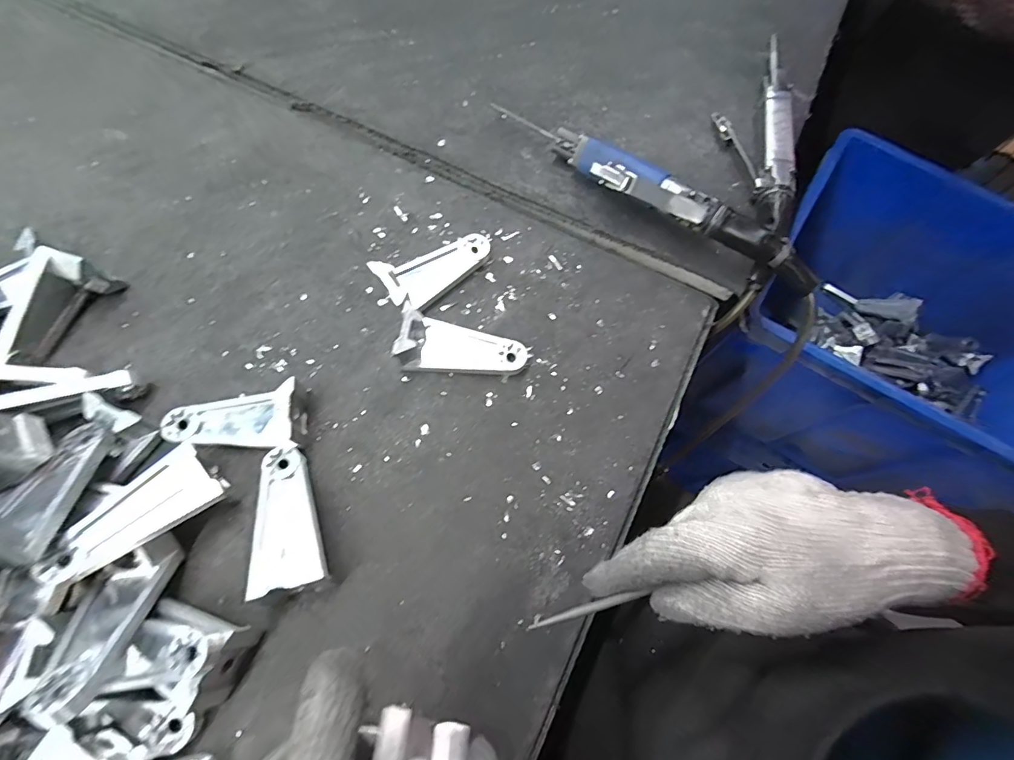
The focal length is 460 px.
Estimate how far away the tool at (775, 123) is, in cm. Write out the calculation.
Opposite edges: (771, 35), (784, 234)
Real size across the line of sight ≈ 18.6 cm
Apparent size = √((784 - 771)² + (234 - 35)²) = 199 px
Distance from the camera = focal length × real size / apparent size = 460 × 18.6 / 199 = 43.0 cm
